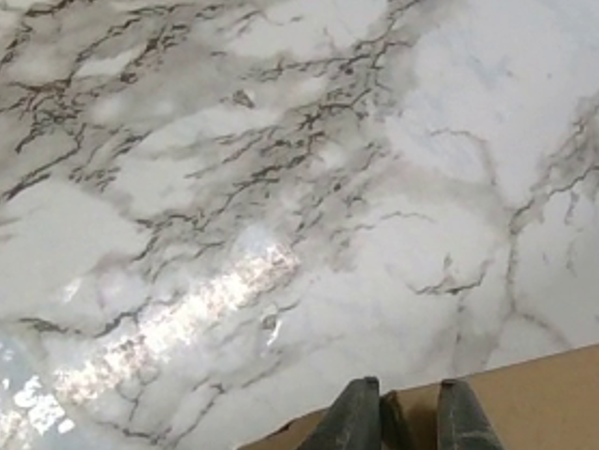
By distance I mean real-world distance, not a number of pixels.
- How far is the spot at pixel (205,199) located from the spot at pixel (576,145)?
- 15.4 cm
- Tell me how far into the scene the spot at pixel (330,192) sits, measured from the camera.
- 26.2 cm
- Give me the depth of the spot at pixel (576,145).
- 31.9 cm
- Need depth of the spot at pixel (326,173) from the camera.
- 26.4 cm
- Determine the distance from the spot at pixel (33,100) to the spot at pixel (326,173).
- 8.3 cm
- Which is nearest the camera out of the spot at pixel (205,199) and the spot at pixel (500,412)?
- the spot at pixel (500,412)
- Distance between the spot at pixel (76,121) and the spot at pixel (330,192) please
- 7.4 cm
